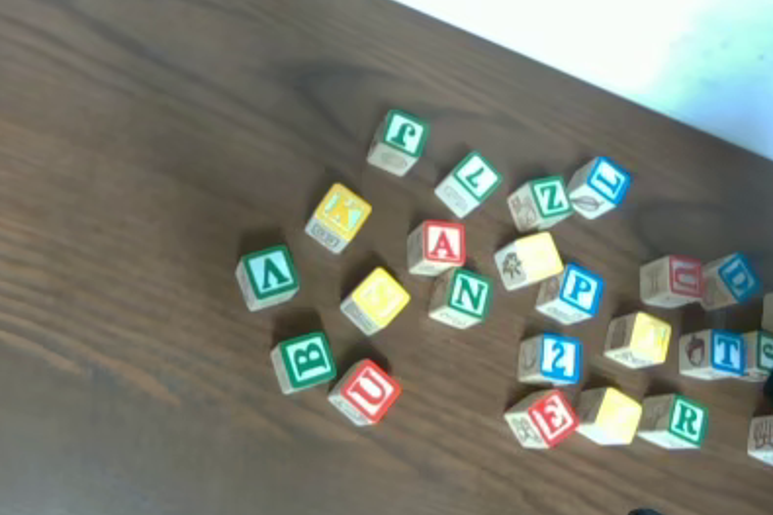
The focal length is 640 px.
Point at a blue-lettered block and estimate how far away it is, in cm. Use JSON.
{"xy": [570, 294], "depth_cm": 44.6}
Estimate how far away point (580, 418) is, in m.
0.454
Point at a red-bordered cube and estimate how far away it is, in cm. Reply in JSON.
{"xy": [439, 239], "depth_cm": 43.2}
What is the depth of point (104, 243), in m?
0.412
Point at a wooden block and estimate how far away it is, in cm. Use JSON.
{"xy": [525, 261], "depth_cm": 44.4}
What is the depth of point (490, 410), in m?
0.447
